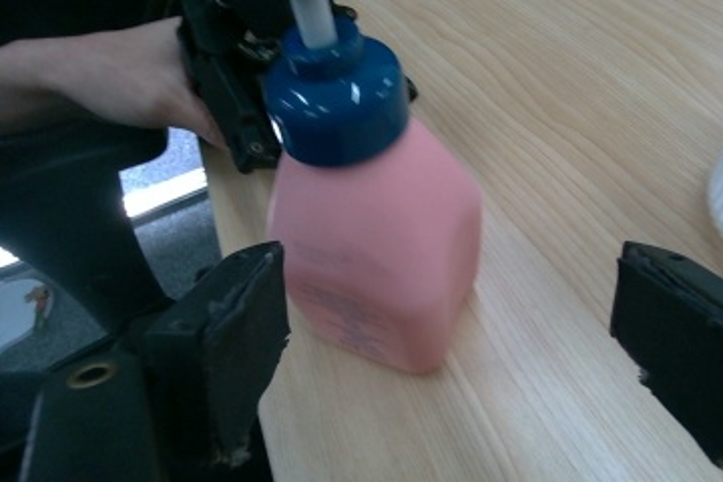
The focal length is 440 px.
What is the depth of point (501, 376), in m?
0.190
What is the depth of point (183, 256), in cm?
110.8
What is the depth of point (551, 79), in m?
0.308
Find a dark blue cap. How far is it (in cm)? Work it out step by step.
Position in the image: (336, 97)
Edge pixels: (269, 111), (403, 74)
Apparent size = √((403 - 269)² + (111 - 74)²) = 139 px
Physical size ≈ 3.5 cm
Depth = focal length · physical size / apparent size = 440 · 3.5 / 139 = 11.1 cm
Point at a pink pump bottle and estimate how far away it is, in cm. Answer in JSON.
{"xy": [374, 223], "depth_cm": 12.7}
